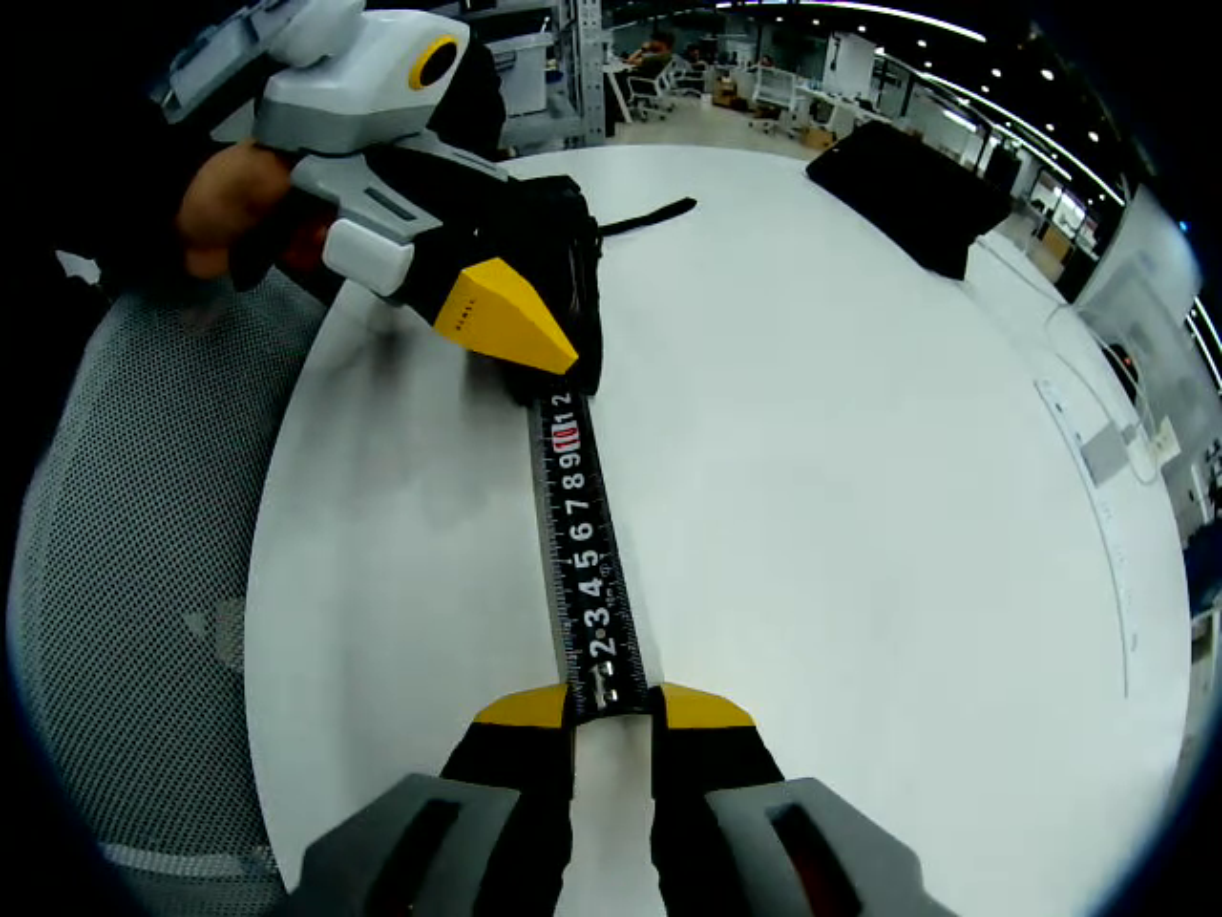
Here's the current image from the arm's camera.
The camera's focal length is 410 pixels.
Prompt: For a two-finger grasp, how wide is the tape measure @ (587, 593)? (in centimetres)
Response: 2.2 centimetres

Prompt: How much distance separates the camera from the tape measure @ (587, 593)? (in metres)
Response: 0.116 metres

